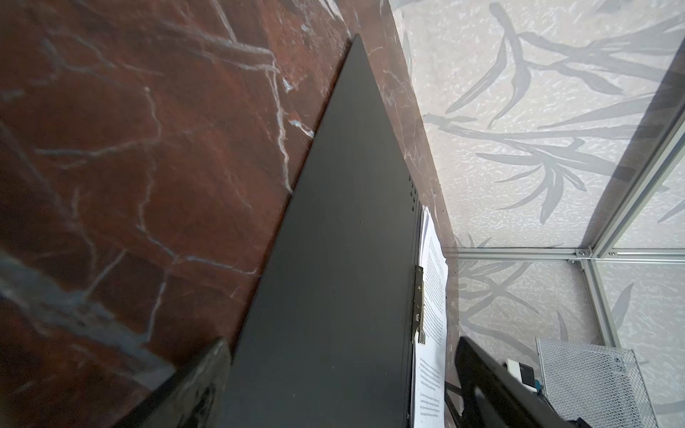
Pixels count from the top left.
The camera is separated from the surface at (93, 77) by 6.9 cm.
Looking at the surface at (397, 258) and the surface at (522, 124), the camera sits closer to the surface at (397, 258).
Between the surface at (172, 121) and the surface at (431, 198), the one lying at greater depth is the surface at (431, 198).
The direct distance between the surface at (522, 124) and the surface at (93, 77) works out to 60.4 cm.
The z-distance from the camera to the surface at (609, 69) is 37.2 cm.
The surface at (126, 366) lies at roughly 7.1 cm from the camera.
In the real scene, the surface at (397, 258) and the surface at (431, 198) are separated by 26.8 cm, point to point.
